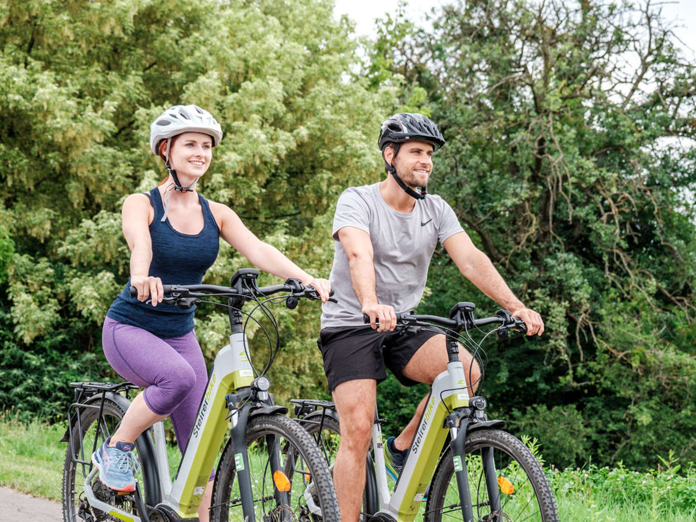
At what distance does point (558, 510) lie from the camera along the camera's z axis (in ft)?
15.6

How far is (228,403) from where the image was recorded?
3.18 meters

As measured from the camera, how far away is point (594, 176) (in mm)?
17656

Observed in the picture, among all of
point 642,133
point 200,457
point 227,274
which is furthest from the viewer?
point 642,133

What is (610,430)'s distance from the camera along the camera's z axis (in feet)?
62.4

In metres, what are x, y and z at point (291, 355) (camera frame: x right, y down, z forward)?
(-1.11, 1.85, 16.17)

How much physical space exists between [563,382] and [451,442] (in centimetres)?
1628

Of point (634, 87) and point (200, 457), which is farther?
point (634, 87)

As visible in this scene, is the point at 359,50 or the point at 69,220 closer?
the point at 69,220

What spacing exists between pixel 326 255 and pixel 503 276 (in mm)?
5537

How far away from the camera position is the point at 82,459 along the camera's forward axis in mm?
4090

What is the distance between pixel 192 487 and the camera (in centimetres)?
337

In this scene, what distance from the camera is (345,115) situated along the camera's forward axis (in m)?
16.8

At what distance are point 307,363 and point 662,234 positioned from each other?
8722mm

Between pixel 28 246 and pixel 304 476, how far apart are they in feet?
50.0

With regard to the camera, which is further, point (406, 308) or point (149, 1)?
point (149, 1)

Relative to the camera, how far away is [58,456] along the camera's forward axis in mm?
7207

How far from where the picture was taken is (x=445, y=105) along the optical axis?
64.2ft

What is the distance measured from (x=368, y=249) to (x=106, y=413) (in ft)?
5.24

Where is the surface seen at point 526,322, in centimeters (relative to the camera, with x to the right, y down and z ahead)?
(72, 25, 332)

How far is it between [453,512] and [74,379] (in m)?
14.0

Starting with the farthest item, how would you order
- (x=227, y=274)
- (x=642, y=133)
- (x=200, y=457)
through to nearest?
(x=642, y=133) > (x=227, y=274) > (x=200, y=457)

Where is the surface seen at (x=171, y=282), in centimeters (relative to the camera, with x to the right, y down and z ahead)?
(-75, 9, 352)
